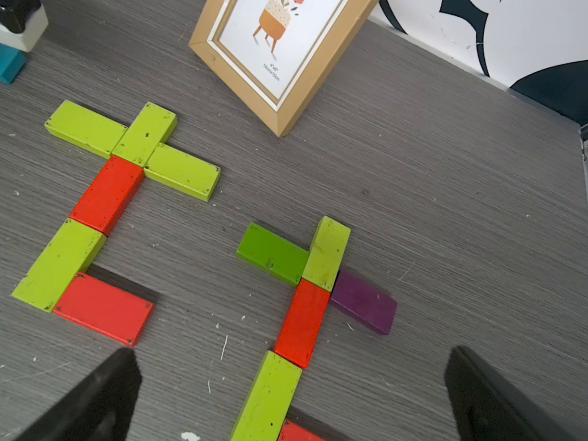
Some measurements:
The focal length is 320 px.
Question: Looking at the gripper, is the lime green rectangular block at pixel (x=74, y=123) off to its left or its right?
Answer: Left.

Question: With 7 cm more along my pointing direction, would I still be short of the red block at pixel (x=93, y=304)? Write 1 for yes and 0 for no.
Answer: 1

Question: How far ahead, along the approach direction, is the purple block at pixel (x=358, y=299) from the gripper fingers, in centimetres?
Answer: It's 14.5 cm.

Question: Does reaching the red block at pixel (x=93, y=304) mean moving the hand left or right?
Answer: My answer: left.

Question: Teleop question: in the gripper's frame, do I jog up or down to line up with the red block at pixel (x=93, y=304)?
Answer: To aim directly at the red block at pixel (x=93, y=304), the end effector must shift, in its own frame, down.

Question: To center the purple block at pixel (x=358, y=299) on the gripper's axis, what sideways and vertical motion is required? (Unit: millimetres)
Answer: Move the gripper 50 mm to the right and 125 mm down.

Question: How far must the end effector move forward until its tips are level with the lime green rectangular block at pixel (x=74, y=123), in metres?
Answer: 0.212 m from the fingertips.

